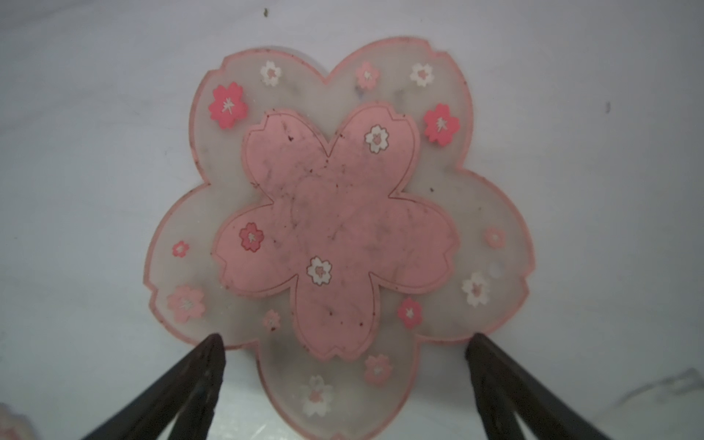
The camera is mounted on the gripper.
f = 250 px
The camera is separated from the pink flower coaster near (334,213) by ten centimetres.
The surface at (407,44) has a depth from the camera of eleven centimetres.
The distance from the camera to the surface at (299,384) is ten centimetres.
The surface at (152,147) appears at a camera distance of eleven centimetres.
